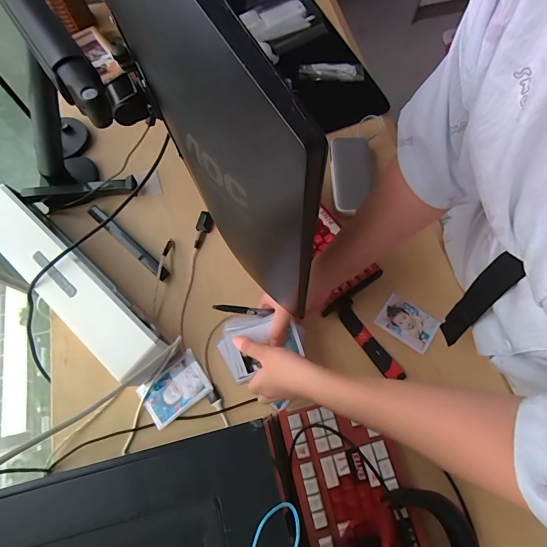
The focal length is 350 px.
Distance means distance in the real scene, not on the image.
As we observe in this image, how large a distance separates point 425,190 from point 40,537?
42.1cm

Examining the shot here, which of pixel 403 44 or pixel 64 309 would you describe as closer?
pixel 64 309

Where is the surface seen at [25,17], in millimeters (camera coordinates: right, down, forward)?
(-278, -287, 396)

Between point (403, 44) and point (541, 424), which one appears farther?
point (403, 44)

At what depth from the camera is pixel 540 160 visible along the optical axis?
0.24m

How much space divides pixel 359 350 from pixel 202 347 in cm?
24.4

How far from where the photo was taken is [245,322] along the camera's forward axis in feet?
1.69

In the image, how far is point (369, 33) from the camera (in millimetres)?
1732

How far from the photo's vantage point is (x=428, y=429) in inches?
12.39

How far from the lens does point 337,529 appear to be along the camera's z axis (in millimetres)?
438

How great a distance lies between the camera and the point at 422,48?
5.668 ft

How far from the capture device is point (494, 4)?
23.5 centimetres

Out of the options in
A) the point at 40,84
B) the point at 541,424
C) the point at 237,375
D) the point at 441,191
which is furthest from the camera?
the point at 40,84

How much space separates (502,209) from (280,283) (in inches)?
10.31

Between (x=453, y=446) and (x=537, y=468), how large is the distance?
0.191 ft

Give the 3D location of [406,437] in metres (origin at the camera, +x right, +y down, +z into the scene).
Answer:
(0.122, 0.150, 0.325)

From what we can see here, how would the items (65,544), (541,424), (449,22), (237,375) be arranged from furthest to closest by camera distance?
(449,22) → (237,375) → (541,424) → (65,544)

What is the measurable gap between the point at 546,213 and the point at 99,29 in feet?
3.15

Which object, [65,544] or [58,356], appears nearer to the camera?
[65,544]

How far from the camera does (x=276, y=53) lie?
76.2cm

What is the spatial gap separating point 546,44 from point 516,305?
22.4cm

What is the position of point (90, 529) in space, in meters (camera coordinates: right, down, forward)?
(-0.090, 0.126, 0.174)

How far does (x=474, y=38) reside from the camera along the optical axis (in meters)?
0.25
